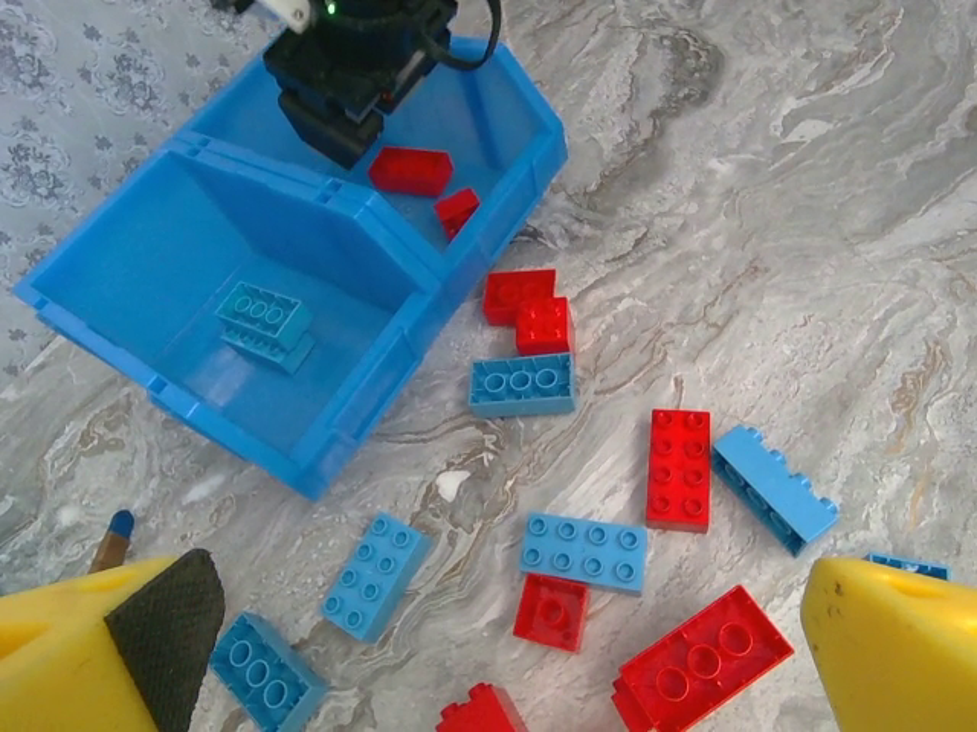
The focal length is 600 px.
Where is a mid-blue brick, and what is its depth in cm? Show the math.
Location: (530, 385)
Opposite edges: (471, 389), (573, 383)
Apparent span = √((573 − 471)² + (389 − 383)²) = 102 px
Actual span ≈ 6.4 cm
Distance from the camera = focal length × actual span / apparent span = 600 × 6.4 / 102 = 37.6 cm
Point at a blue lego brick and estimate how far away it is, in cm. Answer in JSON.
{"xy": [779, 496], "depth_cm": 28.9}
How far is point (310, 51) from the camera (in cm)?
32.8
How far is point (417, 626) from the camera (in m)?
0.331
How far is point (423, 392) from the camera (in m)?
0.407
